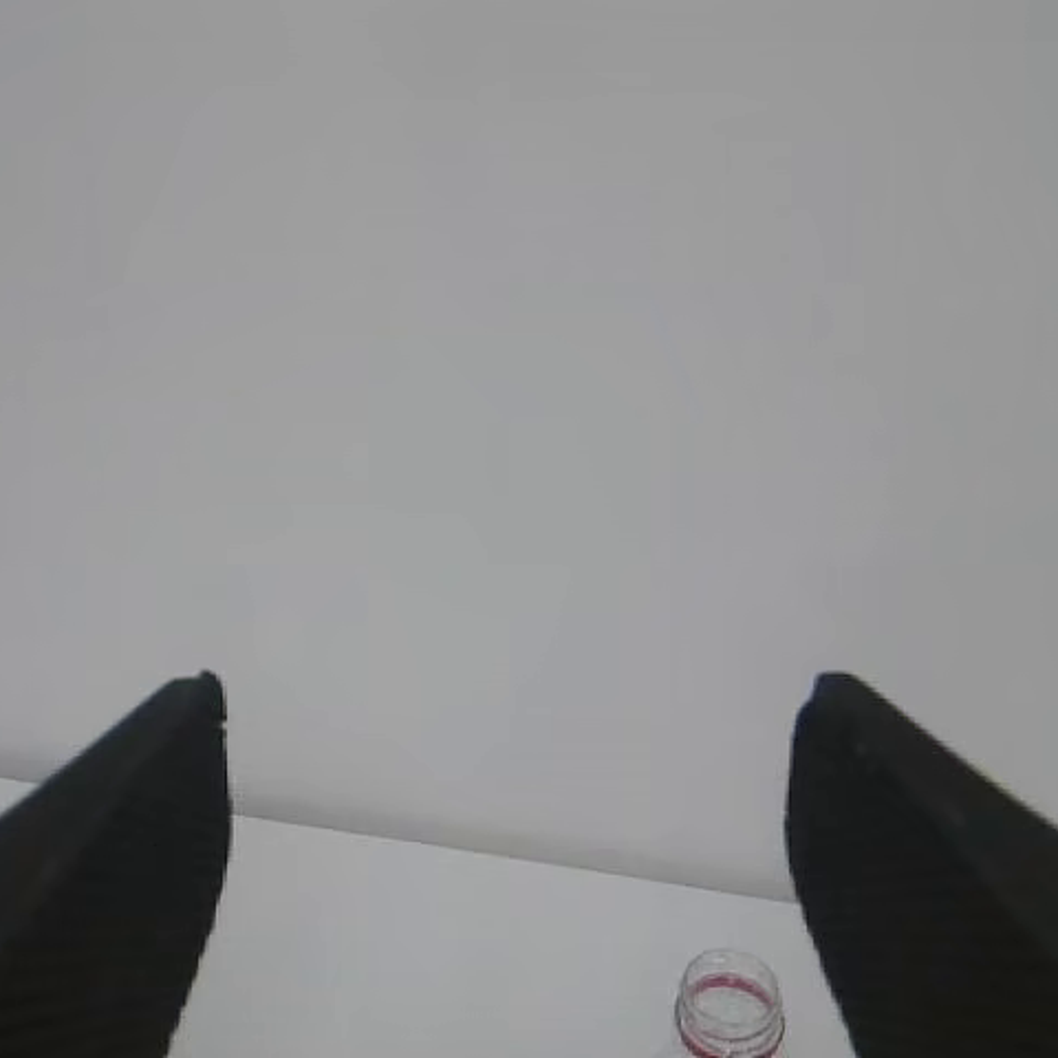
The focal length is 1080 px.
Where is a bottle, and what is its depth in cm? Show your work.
Pixel: (730, 1010)
Edge pixels: (675, 1002), (781, 1002)
Span in pixels = 781 - 675 = 106 px
Physical span ≈ 3.1 cm
Depth = focal length · physical span / span in pixels = 1080 · 3.1 / 106 = 31.6 cm
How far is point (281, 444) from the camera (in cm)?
60.8
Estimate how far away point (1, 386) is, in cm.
64.1
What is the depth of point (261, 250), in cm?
57.1
